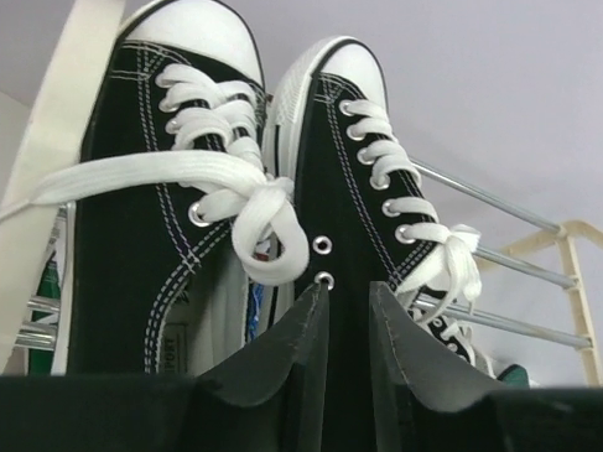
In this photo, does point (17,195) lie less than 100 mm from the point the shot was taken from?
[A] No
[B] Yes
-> A
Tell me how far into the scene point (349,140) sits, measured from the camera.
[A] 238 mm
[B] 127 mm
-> A
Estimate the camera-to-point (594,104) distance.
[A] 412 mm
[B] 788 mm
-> A
